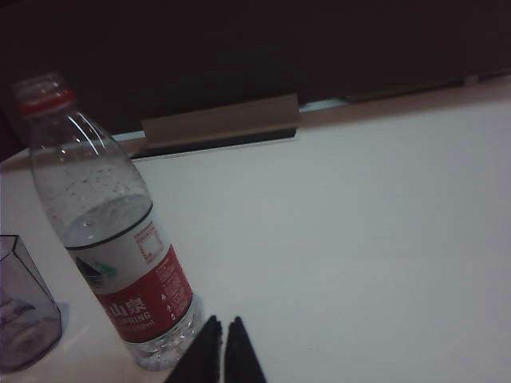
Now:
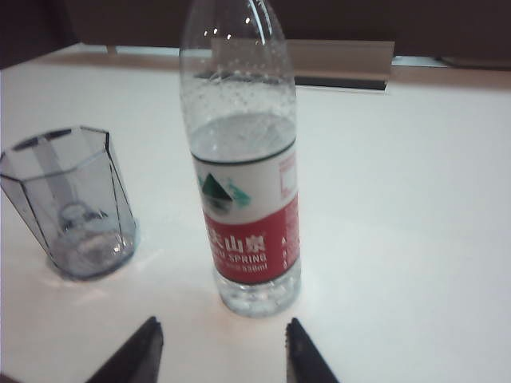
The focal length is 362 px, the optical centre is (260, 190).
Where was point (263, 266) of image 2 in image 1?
[150, 323]
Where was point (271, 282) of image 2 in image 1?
[166, 335]
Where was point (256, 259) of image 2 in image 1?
[141, 318]
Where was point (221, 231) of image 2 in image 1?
[104, 302]
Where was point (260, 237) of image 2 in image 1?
[138, 299]
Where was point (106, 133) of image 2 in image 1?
[16, 236]
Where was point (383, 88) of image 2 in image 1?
[293, 136]
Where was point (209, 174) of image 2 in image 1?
[77, 258]
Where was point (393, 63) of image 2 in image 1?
[300, 111]
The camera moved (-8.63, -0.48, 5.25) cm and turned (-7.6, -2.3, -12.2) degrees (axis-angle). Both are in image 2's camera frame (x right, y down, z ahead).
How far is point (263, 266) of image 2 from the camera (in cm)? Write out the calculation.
In image 1: (150, 323)
Lens distortion: small
Without the rotation = (150, 323) rotated by (7.6, 2.3, 12.2) degrees = (150, 247)
Disparity in x = 150 - 263 = -113 px
Pixels from centre = 150 - 260 = -110 px
Depth = (focal length * move right - pixels from centre * move ahead) / disparity = (362 * (-8.63) - (-110) * 5.25) / (-113) = (-3124.06 - (-577.5)) / (-113) = -2546.56 / (-113) = 22.5 cm
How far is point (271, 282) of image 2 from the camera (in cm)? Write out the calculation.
In image 1: (166, 335)
Lens distortion: small
Without the rotation = (166, 335) rotated by (7.6, 2.3, 12.2) degrees = (163, 261)
Disparity in x = 163 - 271 = -108 px
Pixels from centre = 163 - 260 = -97 px
Depth = (focal length * move right - pixels from centre * move ahead) / disparity = (362 * (-8.63) - (-97) * 5.25) / (-108) = (-3124.06 - (-509.25)) / (-108) = -2614.81 / (-108) = 24.2 cm
